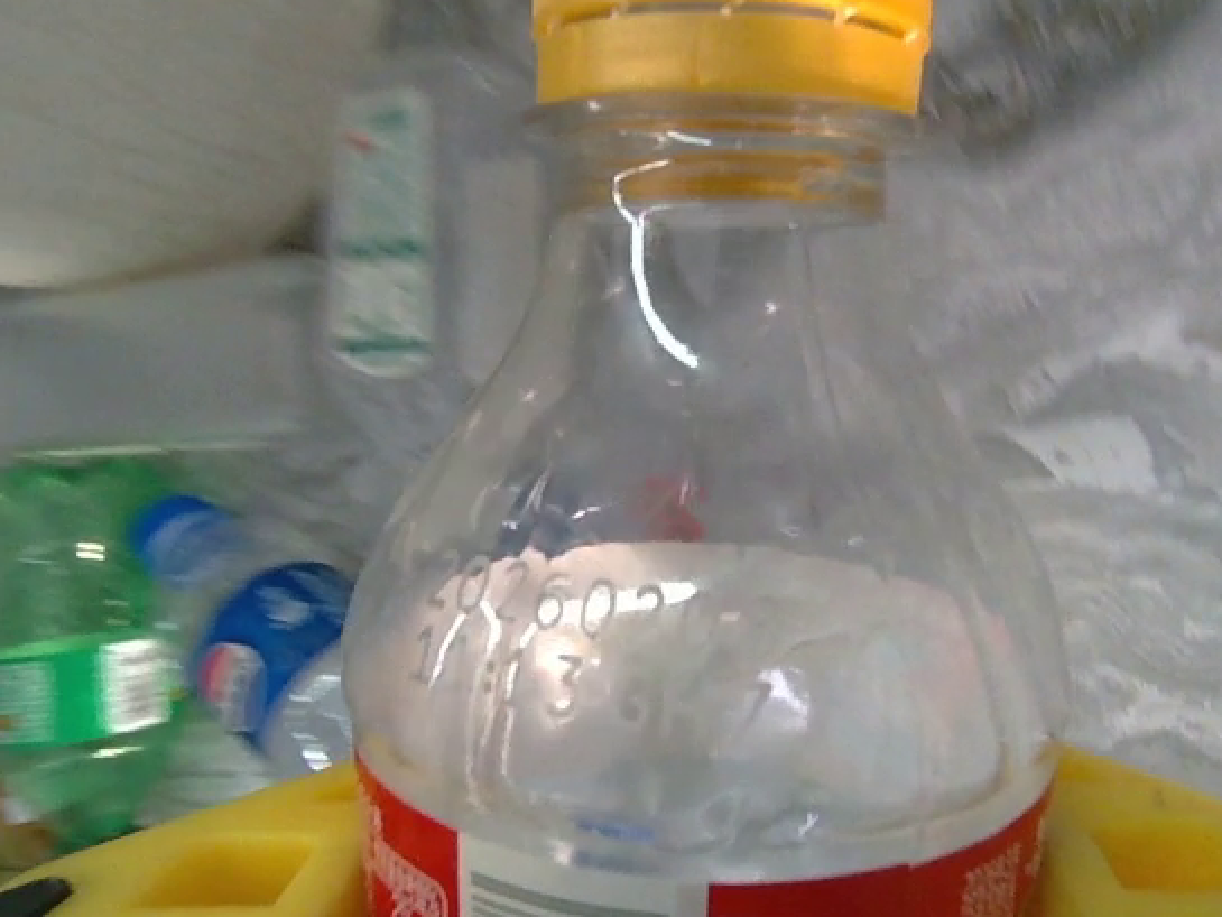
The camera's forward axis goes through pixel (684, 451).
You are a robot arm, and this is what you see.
(1) Estimate the camera-relative 3D coordinates of the green-and-white label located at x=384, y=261. Units: cm. Axes: x right, y down, z forward.
Solution: -8.1, -5.1, 23.6
